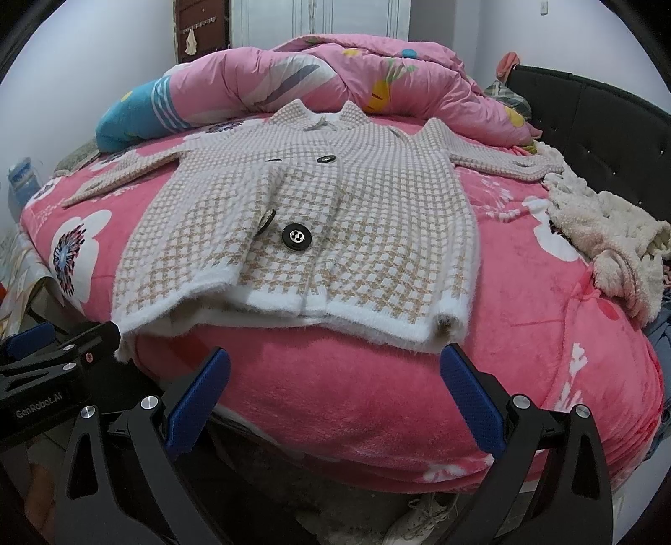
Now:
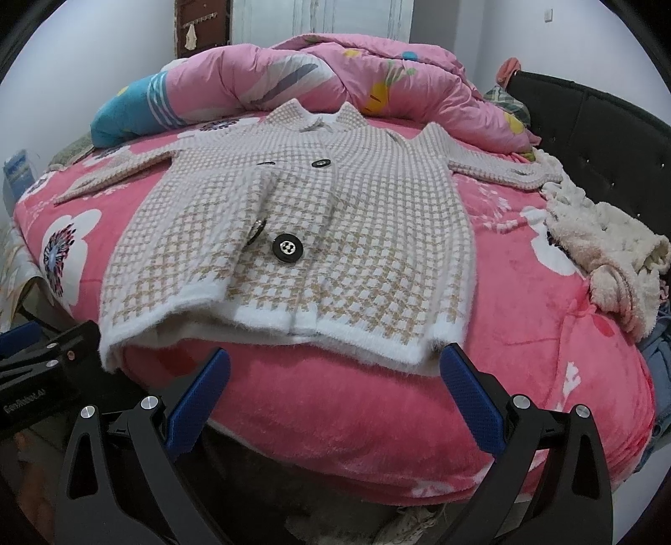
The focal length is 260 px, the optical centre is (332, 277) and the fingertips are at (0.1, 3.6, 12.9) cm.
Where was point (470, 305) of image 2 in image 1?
[474, 284]
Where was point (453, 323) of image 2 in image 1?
[458, 299]
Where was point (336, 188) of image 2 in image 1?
[342, 181]
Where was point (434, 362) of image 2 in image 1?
[441, 340]
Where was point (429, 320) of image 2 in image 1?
[434, 299]
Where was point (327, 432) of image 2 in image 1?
[338, 413]
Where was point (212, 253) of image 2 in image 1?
[225, 241]
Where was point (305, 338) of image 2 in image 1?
[315, 319]
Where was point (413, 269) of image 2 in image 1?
[418, 254]
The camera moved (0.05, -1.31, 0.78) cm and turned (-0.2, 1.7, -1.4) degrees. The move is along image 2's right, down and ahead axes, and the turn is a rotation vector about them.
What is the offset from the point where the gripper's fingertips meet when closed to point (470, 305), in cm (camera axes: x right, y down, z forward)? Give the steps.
Match in image 1: (474, 284)
Lens distortion: too large to triangulate
Depth by eye: about 17.5 cm
Right of the camera: about 10.3 cm
Down from the camera: about 2.1 cm
Offset = (right, down, depth) - fingertips = (10.3, 2.1, 17.5) - (0.1, 3.6, 12.9) = (10.2, -1.5, 4.6) cm
Between the fingers? no
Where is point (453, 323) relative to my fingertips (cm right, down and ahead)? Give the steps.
Match in image 1: (458, 299)
Lens distortion: too large to triangulate
Depth by eye: about 15.0 cm
Right of the camera: about 7.7 cm
Down from the camera: about 2.9 cm
Offset = (right, down, depth) - fingertips = (7.7, 2.9, 15.0) - (0.1, 3.6, 12.9) = (7.6, -0.7, 2.1) cm
Between the fingers? no
